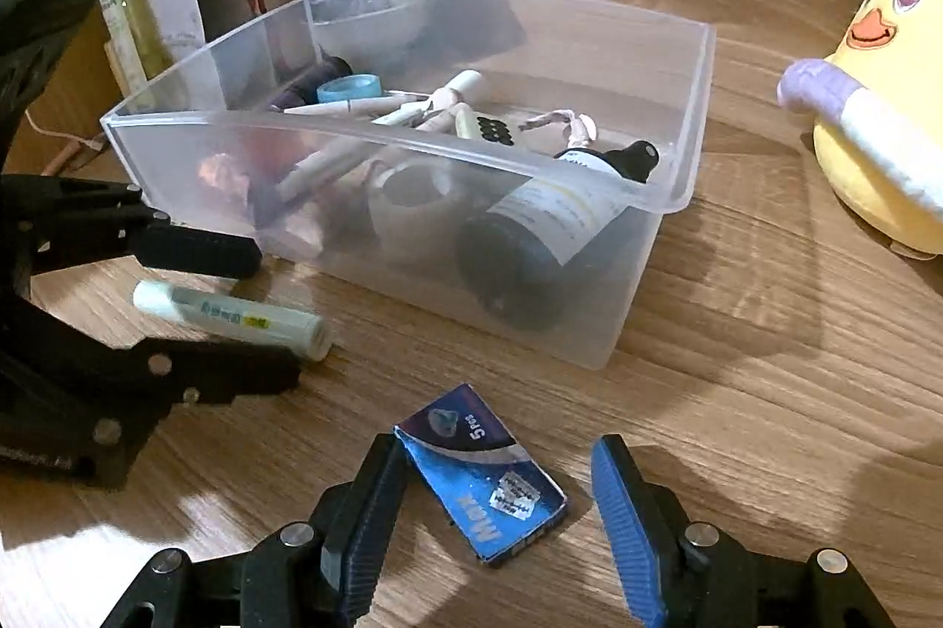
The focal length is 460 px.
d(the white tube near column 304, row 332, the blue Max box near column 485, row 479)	7.5 centimeters
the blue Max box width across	2.7 centimeters
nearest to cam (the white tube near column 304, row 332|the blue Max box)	The blue Max box
